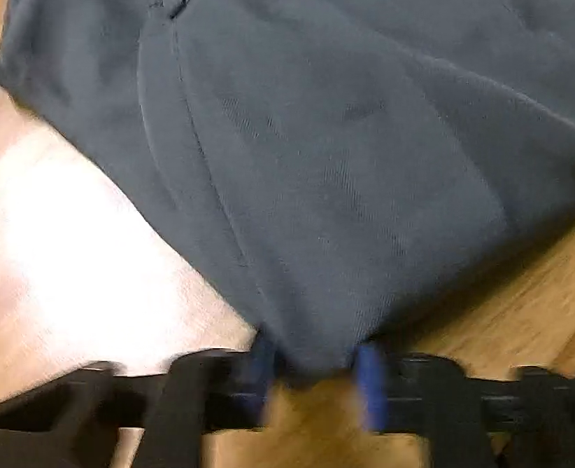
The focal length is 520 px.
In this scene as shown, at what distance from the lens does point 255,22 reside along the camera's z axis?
16.5 centimetres

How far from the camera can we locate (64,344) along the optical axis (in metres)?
0.180

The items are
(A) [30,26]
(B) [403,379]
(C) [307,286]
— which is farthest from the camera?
(A) [30,26]

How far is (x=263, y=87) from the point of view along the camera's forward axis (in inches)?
6.24

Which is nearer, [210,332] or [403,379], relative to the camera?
[403,379]

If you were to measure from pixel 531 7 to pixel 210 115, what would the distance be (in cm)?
12.3

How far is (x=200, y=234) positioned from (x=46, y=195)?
8.7 cm

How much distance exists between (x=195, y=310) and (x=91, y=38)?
122 millimetres

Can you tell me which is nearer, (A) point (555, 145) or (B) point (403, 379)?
(B) point (403, 379)

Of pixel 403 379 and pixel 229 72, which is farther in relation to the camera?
pixel 229 72

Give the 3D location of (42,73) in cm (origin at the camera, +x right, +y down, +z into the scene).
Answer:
(-10.8, -6.8, 20.2)

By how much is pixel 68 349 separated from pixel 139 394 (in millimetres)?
104

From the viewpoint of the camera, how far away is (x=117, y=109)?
0.192m

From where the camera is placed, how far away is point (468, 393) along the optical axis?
8.7cm

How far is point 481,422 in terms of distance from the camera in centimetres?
7.6

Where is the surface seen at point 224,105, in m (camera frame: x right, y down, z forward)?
(-0.020, -0.040, 0.159)

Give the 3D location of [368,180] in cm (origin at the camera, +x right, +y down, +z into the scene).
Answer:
(2.3, -1.5, 14.7)

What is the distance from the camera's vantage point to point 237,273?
0.493 feet

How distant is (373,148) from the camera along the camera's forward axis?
150mm

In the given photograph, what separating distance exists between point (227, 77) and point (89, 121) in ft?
0.225

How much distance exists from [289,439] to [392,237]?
7.6 cm

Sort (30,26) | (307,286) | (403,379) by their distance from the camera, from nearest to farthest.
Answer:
1. (403,379)
2. (307,286)
3. (30,26)

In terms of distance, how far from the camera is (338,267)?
14.3 centimetres
